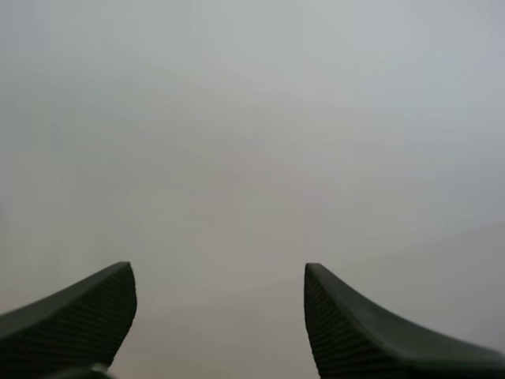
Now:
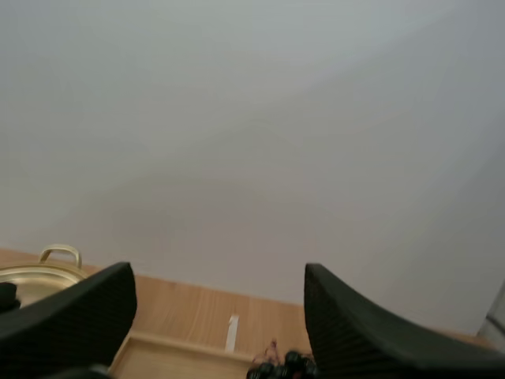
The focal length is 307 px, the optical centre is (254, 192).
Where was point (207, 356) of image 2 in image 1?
out of view
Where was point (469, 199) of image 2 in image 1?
out of view
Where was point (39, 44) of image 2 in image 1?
[33, 219]
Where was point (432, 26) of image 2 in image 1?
[413, 247]
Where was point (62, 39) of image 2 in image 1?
[54, 218]
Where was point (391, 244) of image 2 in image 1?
out of view
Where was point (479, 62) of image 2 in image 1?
[461, 283]
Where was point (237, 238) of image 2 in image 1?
out of view
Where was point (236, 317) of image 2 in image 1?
out of view
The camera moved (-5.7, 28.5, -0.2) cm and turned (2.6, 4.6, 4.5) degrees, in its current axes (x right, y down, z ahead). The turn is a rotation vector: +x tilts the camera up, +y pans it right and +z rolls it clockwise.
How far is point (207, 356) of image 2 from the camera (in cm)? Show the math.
Same point in image 1: out of view, so can't triangulate
Depth by eye ≈ 36.7 cm
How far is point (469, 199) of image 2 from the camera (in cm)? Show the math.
Same point in image 1: out of view, so can't triangulate
Depth by eye ≈ 45.8 cm
